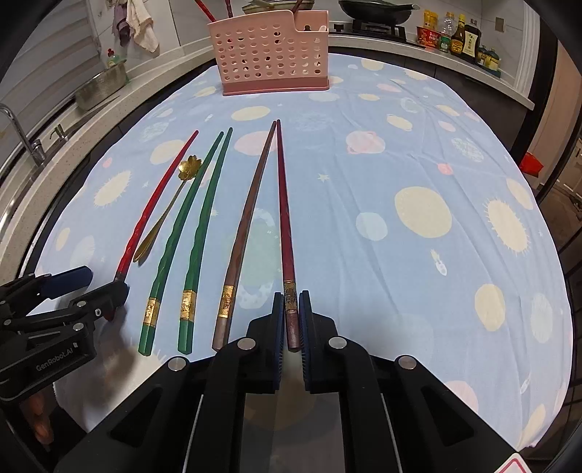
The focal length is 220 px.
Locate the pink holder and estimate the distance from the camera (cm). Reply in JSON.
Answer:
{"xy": [273, 54], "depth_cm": 24.9}

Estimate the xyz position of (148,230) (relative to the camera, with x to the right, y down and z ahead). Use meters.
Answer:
(-0.123, -0.012, 0.165)

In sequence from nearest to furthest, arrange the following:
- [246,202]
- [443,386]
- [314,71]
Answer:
[443,386] < [246,202] < [314,71]

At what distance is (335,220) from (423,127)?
0.669ft

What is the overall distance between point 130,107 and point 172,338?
0.508 meters

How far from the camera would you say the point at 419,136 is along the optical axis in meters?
0.212

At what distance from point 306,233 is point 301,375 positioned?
0.292 ft

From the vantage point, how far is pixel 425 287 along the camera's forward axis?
0.122 meters

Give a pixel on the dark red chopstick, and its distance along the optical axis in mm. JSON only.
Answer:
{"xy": [284, 233], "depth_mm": 152}

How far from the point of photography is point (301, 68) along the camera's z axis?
27.0cm

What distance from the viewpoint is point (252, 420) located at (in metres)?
0.090

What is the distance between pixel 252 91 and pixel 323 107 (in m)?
0.140

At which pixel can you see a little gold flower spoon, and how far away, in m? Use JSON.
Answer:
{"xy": [170, 207], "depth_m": 0.176}

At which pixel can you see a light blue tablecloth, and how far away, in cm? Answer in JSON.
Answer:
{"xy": [400, 153], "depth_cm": 19.4}

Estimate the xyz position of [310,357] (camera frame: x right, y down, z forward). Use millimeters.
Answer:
(6, 39, 70)

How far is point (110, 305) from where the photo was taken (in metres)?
0.111

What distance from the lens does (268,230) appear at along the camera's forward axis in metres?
0.154

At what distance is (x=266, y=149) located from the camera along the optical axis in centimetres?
20.6

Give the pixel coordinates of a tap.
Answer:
(22, 134)

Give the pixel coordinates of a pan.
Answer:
(374, 9)

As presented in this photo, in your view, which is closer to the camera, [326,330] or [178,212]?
[326,330]

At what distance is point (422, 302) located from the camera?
4.62 inches

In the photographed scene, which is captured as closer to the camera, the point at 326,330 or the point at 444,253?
the point at 326,330
